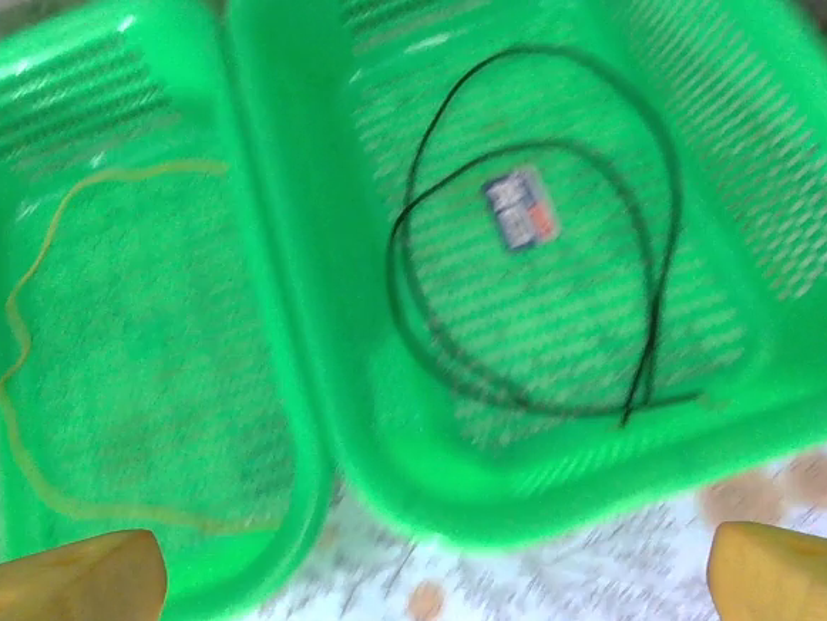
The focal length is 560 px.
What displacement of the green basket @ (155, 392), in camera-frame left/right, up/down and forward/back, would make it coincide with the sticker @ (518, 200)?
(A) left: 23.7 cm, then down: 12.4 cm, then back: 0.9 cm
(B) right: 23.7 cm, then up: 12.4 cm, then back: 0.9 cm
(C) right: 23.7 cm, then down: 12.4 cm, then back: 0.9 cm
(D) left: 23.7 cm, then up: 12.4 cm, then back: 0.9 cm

B

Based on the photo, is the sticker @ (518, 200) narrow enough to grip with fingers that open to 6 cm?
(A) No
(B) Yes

B

